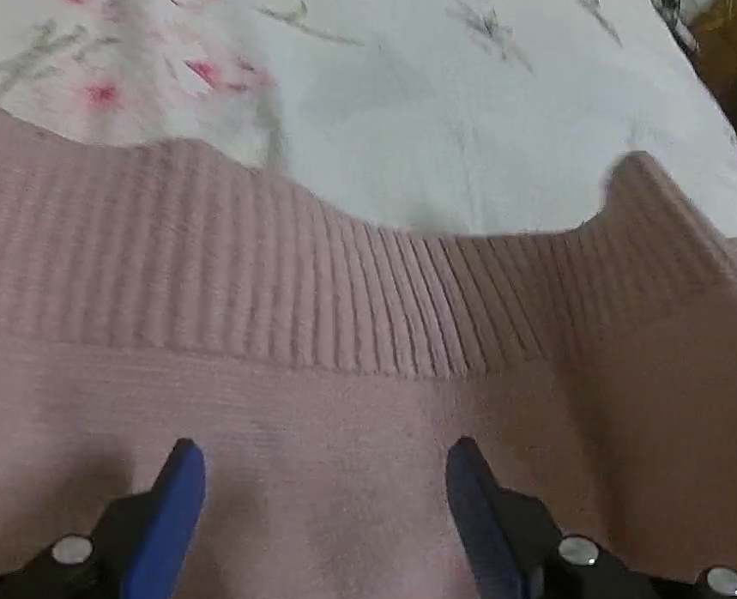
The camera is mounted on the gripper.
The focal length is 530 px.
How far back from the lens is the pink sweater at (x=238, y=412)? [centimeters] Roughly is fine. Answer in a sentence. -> The camera is 15 centimetres from the pink sweater at (x=238, y=412).
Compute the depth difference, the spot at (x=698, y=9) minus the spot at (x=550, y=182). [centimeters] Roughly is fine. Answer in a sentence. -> Depth difference is 126 centimetres.
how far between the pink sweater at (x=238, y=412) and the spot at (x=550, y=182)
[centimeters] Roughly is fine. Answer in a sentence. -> I get 27 centimetres.
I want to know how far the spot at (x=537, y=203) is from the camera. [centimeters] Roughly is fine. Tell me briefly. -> Roughly 31 centimetres from the viewpoint.
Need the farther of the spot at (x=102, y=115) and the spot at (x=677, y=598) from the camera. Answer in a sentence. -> I think the spot at (x=102, y=115).
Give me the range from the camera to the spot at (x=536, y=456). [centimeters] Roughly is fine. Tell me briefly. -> Close to 19 centimetres.
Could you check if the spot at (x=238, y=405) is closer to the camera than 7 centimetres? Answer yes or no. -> No.
